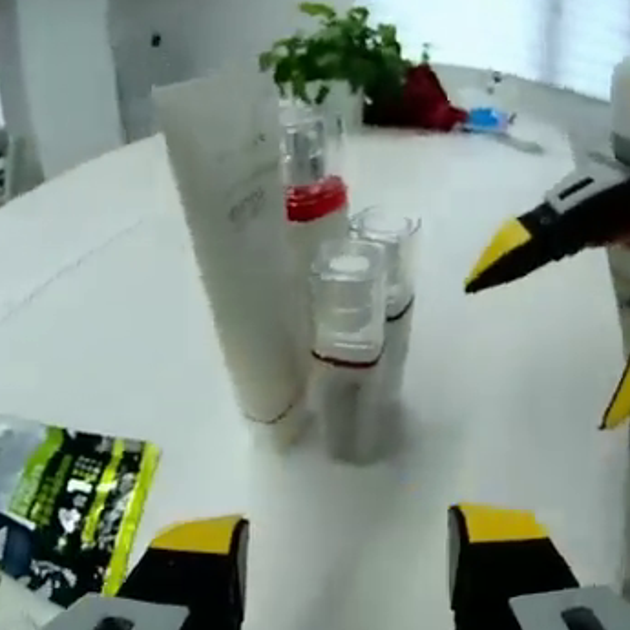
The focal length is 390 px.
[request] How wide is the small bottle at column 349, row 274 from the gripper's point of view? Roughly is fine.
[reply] About 3 cm across.
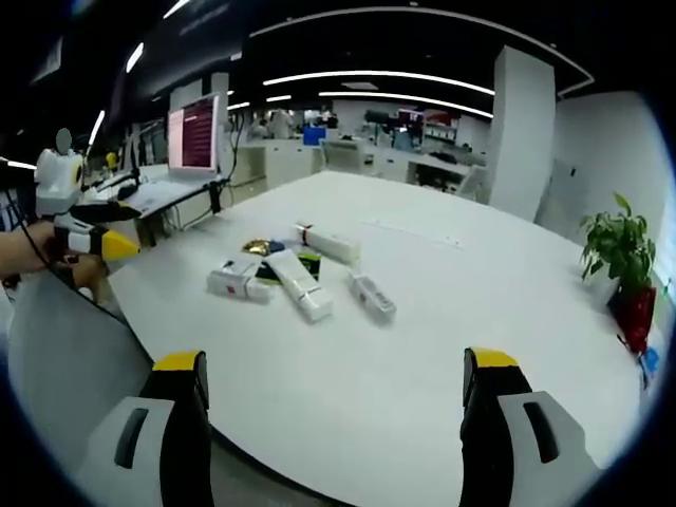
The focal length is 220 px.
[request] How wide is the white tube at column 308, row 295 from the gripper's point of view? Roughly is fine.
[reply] About 5 cm across.
